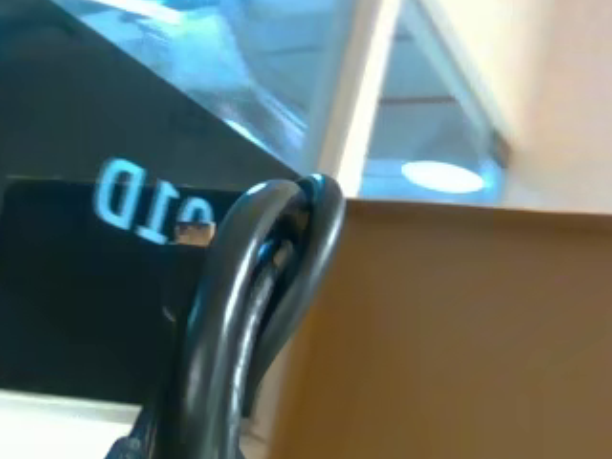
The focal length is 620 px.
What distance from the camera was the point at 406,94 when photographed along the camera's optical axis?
5.227 ft

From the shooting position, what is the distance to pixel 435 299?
0.964 metres

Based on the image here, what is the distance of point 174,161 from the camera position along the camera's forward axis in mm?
850

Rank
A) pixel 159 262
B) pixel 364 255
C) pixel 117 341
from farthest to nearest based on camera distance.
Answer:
pixel 364 255 > pixel 159 262 > pixel 117 341

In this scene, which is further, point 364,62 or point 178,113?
point 364,62

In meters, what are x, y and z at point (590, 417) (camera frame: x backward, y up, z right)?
(-0.818, -0.230, 0.339)

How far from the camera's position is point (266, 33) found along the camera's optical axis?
1008mm

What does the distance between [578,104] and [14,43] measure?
6.014ft

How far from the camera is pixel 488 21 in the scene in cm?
171.4

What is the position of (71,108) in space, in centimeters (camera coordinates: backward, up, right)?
(-69.8, 14.4, -27.4)

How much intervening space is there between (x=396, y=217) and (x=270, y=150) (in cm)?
22.9

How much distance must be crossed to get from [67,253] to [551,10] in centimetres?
195.6

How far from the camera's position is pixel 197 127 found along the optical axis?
886 millimetres

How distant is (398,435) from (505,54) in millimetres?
1276

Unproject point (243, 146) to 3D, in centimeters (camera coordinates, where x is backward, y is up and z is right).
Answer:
(-97.8, 13.0, -10.0)

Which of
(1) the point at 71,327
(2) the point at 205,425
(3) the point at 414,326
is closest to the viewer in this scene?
(2) the point at 205,425

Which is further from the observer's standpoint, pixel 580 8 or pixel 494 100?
pixel 580 8

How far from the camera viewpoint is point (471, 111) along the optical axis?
1.853 metres

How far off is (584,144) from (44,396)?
5.907 ft

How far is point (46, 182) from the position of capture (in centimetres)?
67.6

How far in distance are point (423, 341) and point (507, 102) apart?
3.779 ft

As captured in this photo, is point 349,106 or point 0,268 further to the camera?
point 349,106

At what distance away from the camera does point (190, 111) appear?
0.869m
